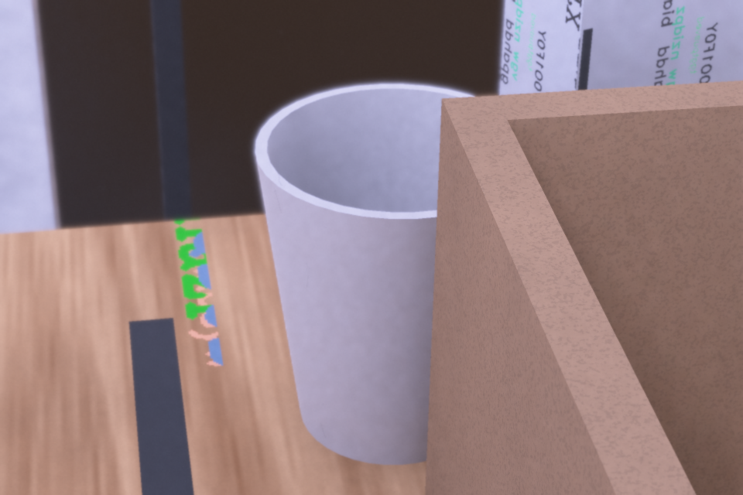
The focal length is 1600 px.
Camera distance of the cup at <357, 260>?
37.4 cm
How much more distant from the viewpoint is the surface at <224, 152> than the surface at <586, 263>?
192.9 cm
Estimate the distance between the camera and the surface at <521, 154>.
30.9 cm
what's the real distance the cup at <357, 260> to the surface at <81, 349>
11.8 cm
